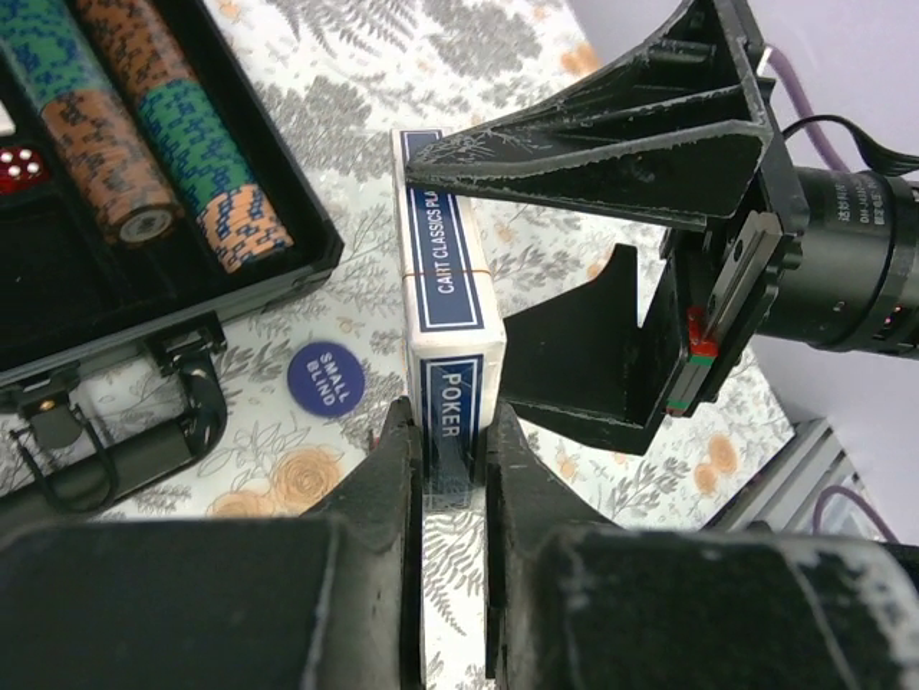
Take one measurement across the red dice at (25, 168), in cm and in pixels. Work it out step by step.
Physical size ≈ 2.0 cm
Endpoints: (25, 148), (25, 189)
Apparent size = 189 − 148 = 41 px
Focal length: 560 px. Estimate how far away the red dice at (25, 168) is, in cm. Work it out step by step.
Depth = focal length × physical size ÷ apparent size = 560 × 2.0 ÷ 41 = 27.3 cm
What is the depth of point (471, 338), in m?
0.102
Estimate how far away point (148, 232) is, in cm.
29.4
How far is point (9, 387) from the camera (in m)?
0.220
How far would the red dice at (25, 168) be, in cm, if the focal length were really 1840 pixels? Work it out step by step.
Depth = focal length × physical size ÷ apparent size = 1840 × 2.0 ÷ 41 = 89.8 cm
